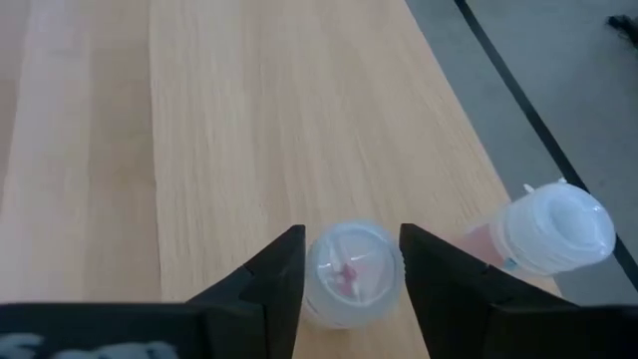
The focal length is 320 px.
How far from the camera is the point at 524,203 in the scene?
12.6 cm

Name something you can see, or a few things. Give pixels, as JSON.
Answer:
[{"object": "clear bottle", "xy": [348, 271]}]

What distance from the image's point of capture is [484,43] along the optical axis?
167.1 centimetres

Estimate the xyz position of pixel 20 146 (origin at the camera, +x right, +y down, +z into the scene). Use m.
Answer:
(-0.199, -0.023, 0.212)

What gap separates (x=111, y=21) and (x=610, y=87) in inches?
86.40

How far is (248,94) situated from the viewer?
0.200 m

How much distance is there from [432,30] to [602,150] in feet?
3.192

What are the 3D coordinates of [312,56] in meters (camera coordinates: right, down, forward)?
(-0.005, -0.086, 0.221)

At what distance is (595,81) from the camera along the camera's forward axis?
1652mm

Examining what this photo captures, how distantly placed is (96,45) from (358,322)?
11.53 inches

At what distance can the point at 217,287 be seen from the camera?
0.063 metres

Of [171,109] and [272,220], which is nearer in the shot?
[272,220]

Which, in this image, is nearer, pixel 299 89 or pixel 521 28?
pixel 299 89

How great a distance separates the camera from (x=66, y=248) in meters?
0.188

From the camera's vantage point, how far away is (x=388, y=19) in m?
0.249

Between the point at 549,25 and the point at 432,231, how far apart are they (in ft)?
7.416

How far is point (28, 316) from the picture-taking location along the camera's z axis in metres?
0.035
